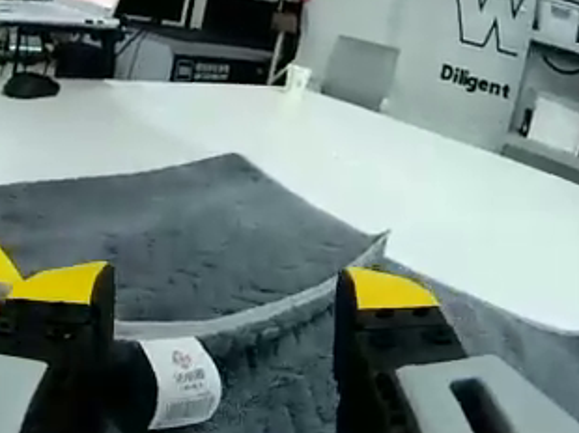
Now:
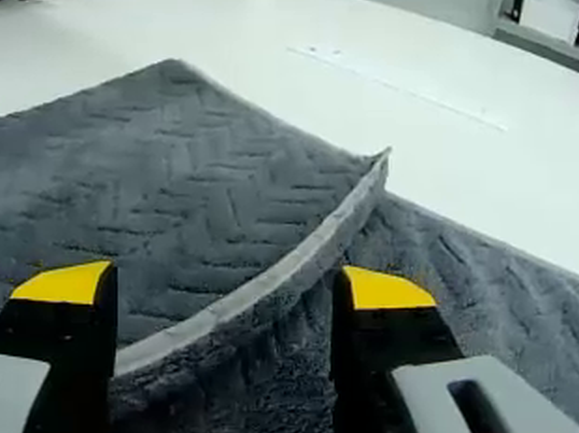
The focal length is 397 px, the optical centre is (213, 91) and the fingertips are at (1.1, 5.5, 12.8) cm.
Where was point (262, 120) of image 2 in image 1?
[299, 202]
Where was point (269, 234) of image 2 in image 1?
[306, 268]
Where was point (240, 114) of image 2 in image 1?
[284, 196]
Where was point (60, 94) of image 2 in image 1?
[147, 165]
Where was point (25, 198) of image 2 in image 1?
[142, 231]
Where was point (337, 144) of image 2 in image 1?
[351, 224]
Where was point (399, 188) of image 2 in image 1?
[394, 255]
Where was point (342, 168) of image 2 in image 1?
[356, 238]
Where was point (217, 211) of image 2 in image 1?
[269, 252]
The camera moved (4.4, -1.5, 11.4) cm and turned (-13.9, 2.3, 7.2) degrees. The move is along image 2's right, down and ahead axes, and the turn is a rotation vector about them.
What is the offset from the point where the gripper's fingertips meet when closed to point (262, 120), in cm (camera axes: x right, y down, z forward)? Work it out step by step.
Same point in image 1: (299, 202)
Lens distortion: too large to triangulate
Depth: about 28.7 cm
Right of the camera = (x - centre x) * depth / focal length = (262 - 213) * 28.7 / 397 = 3.5 cm
Down from the camera = (y - centre y) * depth / focal length = (120 - 91) * 28.7 / 397 = 2.1 cm
Offset = (right, down, depth) - fingertips = (3.5, 2.1, 28.7) - (1.1, 5.5, 12.8) = (2.4, -3.4, 15.9) cm
Is that point where the fingertips would close? no
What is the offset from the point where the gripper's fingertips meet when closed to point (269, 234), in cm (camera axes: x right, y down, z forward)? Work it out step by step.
Same point in image 1: (306, 268)
Lens distortion: too large to triangulate
Depth: about 18.3 cm
Right of the camera: about 2.7 cm
Down from the camera: about 7.0 cm
Offset = (right, down, depth) - fingertips = (2.7, 7.0, 18.3) - (1.1, 5.5, 12.8) = (1.6, 1.5, 5.5) cm
Is that point where the fingertips would close? no
